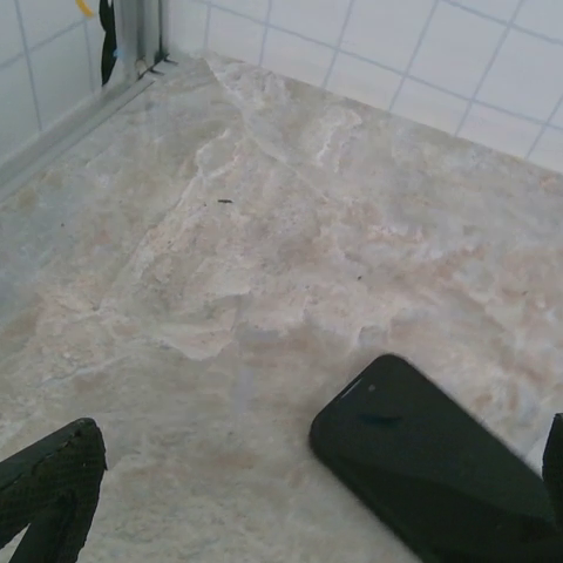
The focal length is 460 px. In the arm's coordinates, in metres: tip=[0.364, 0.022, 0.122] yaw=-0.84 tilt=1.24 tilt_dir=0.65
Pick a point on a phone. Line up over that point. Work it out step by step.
Phone: pixel (434, 475)
Where the gripper would land: below the picture
Gap right in the picture ≈ 0.080 m
Gap up in the picture ≈ 0.040 m
Picture right, in the arm's axes = (cos(yaw), sin(yaw)) = (cos(-0.84), sin(-0.84)) = (0.667, -0.745)
Picture up, in the arm's axes = (-sin(yaw), cos(yaw)) = (0.745, 0.667)
Move = gap right * picture right + gap up * picture up = 0.080 * (0.667, -0.745) + 0.040 * (0.745, 0.667) = (0.083, -0.033) m
Target = tip + move = (0.364, 0.022) + (0.083, -0.033) = (0.447, -0.011) m
Distance to move = sqrt(0.083^2 + (-0.033)^2) = 0.089 m
Lined up already (within 0.02 m)? 0.089 >= 0.02, so no
